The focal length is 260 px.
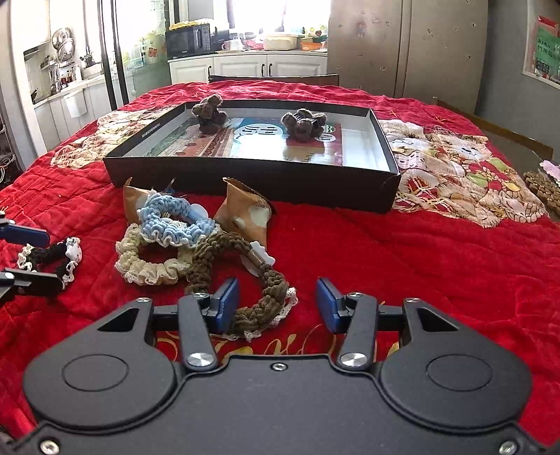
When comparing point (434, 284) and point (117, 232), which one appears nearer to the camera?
point (434, 284)

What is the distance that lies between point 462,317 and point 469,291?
1.08 inches

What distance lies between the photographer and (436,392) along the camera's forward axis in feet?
0.126

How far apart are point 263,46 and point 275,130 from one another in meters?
1.773

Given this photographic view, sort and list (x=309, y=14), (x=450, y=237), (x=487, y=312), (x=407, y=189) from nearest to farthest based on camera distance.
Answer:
(x=487, y=312)
(x=450, y=237)
(x=407, y=189)
(x=309, y=14)

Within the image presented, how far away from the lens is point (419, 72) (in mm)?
1089

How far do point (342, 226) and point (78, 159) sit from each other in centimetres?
44.1

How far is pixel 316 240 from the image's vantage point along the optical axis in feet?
0.670

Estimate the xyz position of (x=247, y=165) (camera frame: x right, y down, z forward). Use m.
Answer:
(-0.028, -0.049, 0.224)

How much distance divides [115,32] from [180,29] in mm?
568

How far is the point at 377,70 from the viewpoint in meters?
1.171

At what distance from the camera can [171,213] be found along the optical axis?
195 mm

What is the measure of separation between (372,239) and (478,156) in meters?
0.317

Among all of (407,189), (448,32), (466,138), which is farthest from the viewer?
(448,32)

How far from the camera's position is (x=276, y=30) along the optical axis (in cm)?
177.6

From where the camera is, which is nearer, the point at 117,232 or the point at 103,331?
the point at 103,331

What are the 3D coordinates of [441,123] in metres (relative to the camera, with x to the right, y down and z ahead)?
(0.334, -0.199, 0.434)

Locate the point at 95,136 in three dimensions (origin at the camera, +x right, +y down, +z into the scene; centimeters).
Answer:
(-38.4, -17.7, 42.7)

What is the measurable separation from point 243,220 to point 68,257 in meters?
0.162

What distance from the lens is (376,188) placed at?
214 millimetres

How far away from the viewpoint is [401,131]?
385 millimetres

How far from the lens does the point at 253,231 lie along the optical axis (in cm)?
19.3

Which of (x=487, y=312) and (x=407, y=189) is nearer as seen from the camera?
(x=487, y=312)
